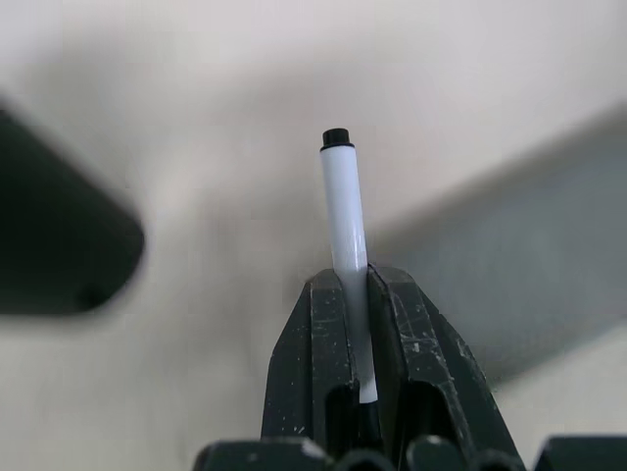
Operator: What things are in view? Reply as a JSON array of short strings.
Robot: ["marker", "black gripper jaws", "blurry dark object at the left", "blurry grey shape at the right", "pale surface"]
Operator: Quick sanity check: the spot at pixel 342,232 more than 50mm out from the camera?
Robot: yes
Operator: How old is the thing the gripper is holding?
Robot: I can't tell its age from the photo.
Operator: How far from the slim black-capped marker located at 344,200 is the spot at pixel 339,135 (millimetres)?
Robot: 16
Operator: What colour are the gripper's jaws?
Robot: The gripper's jaws are black.
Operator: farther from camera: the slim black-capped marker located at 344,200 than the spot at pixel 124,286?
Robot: no
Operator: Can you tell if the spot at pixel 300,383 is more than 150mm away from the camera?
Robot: no
